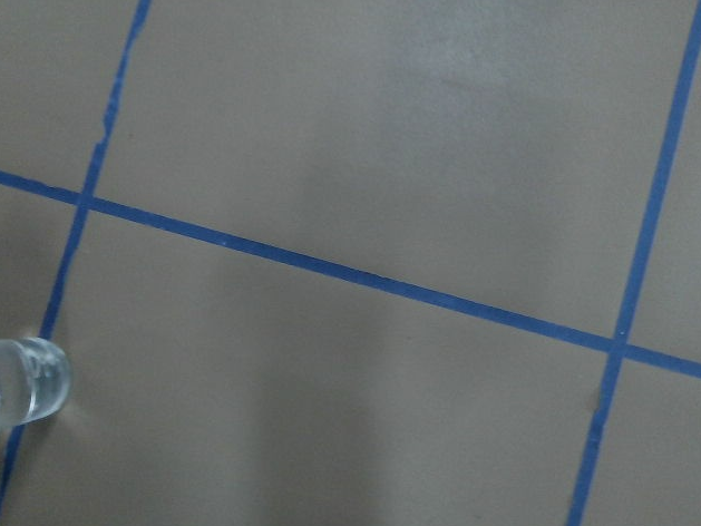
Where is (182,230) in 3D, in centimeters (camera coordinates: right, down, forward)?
(-12.5, -2.4, 38.3)

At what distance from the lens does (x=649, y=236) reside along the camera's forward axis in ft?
1.164

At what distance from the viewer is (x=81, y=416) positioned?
0.382 metres

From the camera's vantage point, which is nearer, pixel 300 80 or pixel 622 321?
pixel 622 321

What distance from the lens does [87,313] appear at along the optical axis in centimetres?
38.6

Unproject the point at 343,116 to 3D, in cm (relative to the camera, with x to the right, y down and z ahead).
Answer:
(-0.5, -10.7, 37.7)

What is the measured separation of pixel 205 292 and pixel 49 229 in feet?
0.432

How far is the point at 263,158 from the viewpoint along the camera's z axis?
38.0cm

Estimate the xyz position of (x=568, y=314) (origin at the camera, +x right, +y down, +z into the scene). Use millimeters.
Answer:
(151, 36, 357)

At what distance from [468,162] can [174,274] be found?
0.753 feet

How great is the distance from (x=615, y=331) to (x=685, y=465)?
0.100 meters

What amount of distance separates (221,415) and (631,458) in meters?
0.286

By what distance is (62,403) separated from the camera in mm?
383

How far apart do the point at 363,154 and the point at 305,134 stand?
1.79 inches

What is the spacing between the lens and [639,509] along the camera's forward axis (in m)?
0.347

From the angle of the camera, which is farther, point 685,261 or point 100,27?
point 100,27

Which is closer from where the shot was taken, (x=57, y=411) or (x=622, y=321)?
(x=622, y=321)

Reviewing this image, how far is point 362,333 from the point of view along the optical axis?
368 mm

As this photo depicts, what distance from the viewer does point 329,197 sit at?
37.5cm

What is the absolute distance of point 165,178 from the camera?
38.6 centimetres
